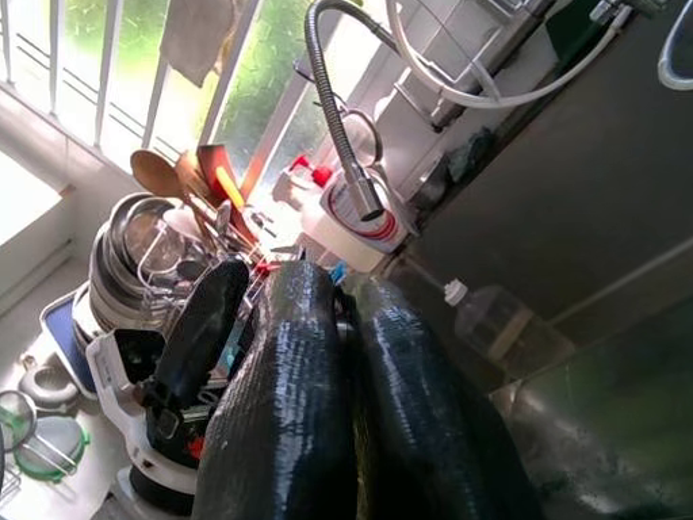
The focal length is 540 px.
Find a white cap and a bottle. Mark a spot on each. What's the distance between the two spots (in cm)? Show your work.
White cap: at (454, 290), depth ≈ 64.3 cm
Bottle: at (496, 324), depth ≈ 63.4 cm
Gap across the image ≈ 6.2 cm
Depth gap = 64.3 − 63.4 = 0.9 cm
Straight-line distance = √(gap across the image² + depth gap²) = √(6.2² + 0.9²) = 6.3 cm
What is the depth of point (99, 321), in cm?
107.1
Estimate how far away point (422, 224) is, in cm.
71.9
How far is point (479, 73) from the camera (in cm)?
54.1
